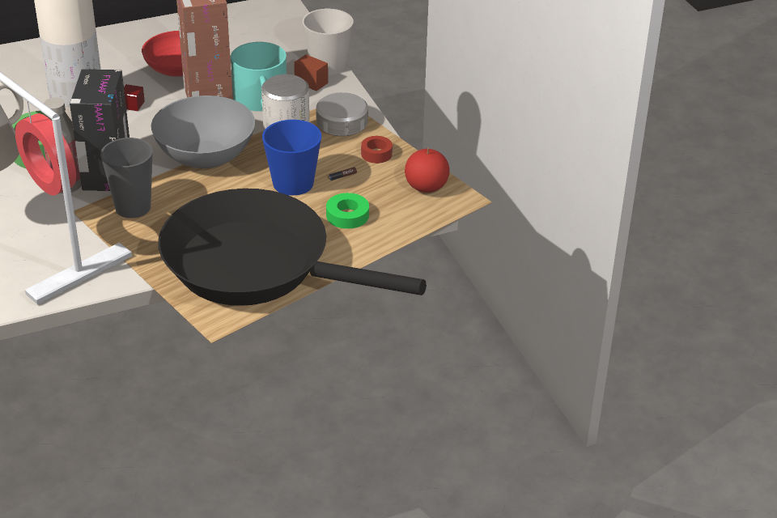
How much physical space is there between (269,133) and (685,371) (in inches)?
41.45

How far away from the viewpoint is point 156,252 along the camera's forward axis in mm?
2109

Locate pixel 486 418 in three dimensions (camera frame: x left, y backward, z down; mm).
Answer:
(-184, -2701, 299)

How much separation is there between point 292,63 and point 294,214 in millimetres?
472

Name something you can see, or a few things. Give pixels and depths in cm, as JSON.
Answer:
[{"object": "pan", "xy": [256, 248], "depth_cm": 211.3}, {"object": "battery", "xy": [342, 173], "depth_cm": 225.4}]

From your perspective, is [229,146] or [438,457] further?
[438,457]

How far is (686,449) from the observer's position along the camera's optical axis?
2.649 meters

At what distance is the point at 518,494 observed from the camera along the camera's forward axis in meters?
2.558

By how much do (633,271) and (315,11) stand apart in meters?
0.962

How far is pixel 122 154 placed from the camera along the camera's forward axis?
2.165 metres

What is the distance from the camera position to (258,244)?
212.2cm

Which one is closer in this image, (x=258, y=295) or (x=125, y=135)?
(x=258, y=295)

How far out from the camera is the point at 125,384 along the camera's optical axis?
275.4 centimetres

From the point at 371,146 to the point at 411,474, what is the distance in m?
0.633

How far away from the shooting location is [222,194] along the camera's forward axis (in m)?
2.152

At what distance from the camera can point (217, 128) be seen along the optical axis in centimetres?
233.4

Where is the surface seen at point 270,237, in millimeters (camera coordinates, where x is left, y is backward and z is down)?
(174, -2134, -32)

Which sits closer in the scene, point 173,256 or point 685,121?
point 173,256
